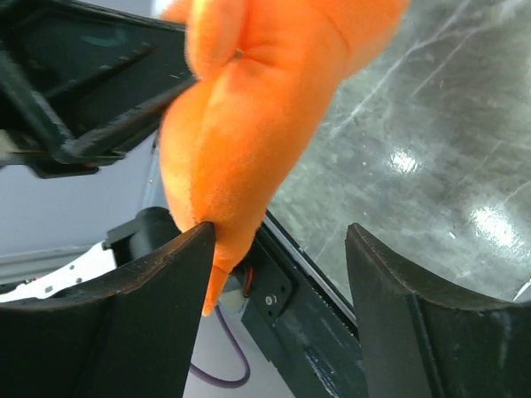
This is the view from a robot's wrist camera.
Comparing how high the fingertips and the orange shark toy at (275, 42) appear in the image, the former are lower.
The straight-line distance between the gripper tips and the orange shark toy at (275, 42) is 8 centimetres.
